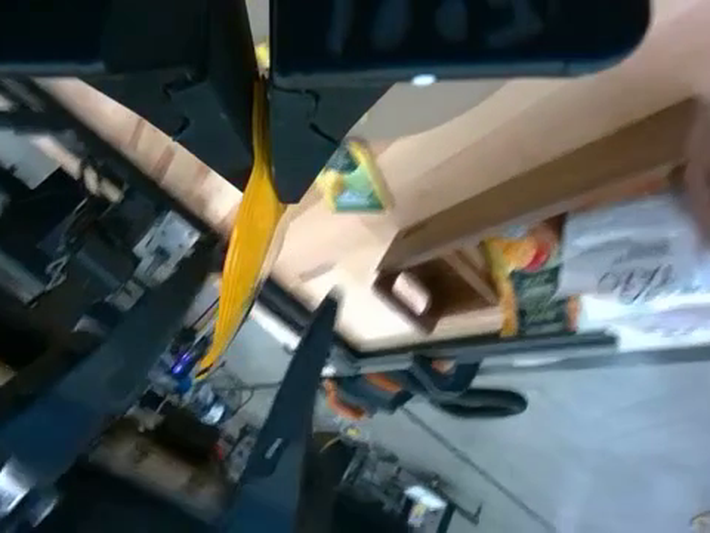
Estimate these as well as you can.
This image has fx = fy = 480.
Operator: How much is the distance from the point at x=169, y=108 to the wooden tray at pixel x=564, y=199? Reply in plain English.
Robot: Straight-line distance, the point at x=169, y=108 to the wooden tray at pixel x=564, y=199: 25.4 centimeters.
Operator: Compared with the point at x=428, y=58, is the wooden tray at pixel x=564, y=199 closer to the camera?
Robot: No
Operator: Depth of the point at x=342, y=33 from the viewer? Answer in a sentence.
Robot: From the lens, the point at x=342, y=33 is about 3.6 centimeters away.
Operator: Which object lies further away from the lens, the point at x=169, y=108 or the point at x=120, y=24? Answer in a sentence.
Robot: From the camera's viewpoint, the farther of the point at x=169, y=108 and the point at x=120, y=24 is the point at x=169, y=108.
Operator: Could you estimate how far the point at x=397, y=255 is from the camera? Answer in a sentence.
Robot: The scene depth at the point at x=397, y=255 is 40.6 centimeters.
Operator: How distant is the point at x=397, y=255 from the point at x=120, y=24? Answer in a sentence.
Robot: From the point at x=120, y=24 to the point at x=397, y=255 it is 37.1 centimeters.
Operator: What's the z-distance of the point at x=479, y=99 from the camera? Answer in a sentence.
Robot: In this image, the depth of the point at x=479, y=99 is roughly 30.4 centimeters.
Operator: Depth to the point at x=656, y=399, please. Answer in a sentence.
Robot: From the viewpoint of this photo, the point at x=656, y=399 is 198.5 centimeters away.
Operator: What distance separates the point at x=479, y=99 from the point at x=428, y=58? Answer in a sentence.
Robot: The Euclidean distance from the point at x=479, y=99 to the point at x=428, y=58 measures 29.0 centimeters.
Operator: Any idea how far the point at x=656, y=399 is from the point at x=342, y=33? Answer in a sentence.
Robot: The point at x=342, y=33 lies at a distance from the point at x=656, y=399 of about 233.6 centimeters.
